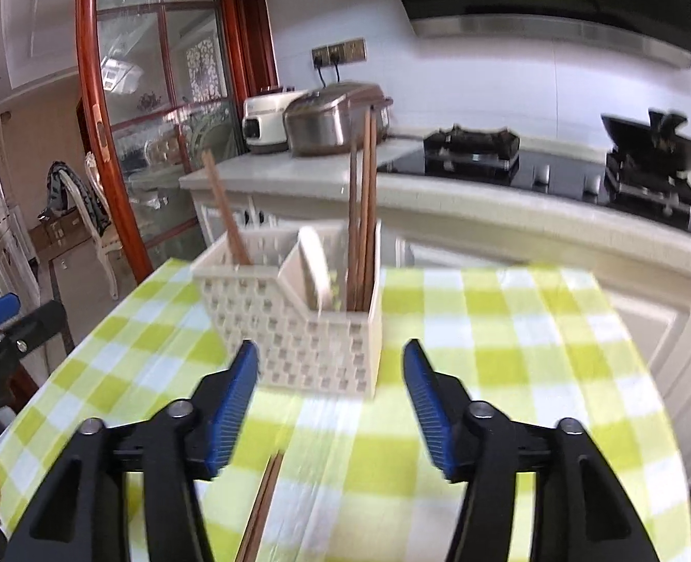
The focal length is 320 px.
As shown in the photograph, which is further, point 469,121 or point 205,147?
point 205,147

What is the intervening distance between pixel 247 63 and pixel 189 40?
309mm

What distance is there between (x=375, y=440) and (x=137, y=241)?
116.0 cm

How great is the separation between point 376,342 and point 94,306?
8.340 feet

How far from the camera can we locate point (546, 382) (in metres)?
0.269

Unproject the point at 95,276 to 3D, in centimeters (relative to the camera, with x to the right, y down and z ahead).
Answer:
(-239.6, -2.4, 239.0)

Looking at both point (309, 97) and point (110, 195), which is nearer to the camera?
point (309, 97)

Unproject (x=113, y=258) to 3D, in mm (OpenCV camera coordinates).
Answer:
(-1791, -160, 1996)

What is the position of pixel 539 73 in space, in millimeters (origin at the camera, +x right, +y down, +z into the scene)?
(597, -614, 678)

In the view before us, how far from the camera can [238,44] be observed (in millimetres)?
1096

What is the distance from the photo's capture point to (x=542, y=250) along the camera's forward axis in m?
0.443

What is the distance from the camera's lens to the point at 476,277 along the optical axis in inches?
17.48

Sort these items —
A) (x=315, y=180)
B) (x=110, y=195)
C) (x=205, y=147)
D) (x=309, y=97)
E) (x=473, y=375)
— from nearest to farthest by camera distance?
(x=473, y=375)
(x=315, y=180)
(x=309, y=97)
(x=110, y=195)
(x=205, y=147)

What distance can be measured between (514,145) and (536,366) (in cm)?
56.7

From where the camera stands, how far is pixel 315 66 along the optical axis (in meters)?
1.105

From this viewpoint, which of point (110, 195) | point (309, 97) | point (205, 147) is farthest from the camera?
point (205, 147)

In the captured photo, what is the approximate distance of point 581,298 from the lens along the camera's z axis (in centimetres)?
36.4

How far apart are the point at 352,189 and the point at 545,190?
1.308 ft

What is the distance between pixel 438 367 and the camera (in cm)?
31.4

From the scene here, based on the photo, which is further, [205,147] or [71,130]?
[71,130]

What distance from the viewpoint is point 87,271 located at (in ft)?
8.197

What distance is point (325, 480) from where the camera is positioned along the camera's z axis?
0.731 ft

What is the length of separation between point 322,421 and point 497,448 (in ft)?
0.778
